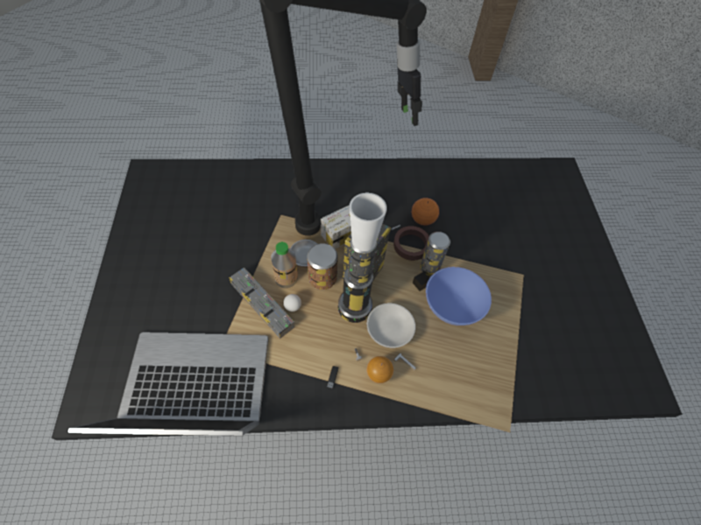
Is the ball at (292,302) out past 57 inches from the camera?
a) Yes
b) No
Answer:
b
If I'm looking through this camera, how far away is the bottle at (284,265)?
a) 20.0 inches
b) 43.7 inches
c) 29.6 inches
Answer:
b
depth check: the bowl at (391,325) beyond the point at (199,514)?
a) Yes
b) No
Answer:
b
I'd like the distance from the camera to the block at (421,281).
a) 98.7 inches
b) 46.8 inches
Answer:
b
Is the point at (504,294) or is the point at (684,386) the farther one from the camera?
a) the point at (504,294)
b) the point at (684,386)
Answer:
b
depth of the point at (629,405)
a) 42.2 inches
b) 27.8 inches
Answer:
a
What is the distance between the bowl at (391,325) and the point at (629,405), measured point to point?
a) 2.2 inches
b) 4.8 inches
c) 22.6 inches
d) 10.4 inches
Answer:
c
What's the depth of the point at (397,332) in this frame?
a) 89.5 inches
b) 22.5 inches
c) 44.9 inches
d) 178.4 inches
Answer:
c
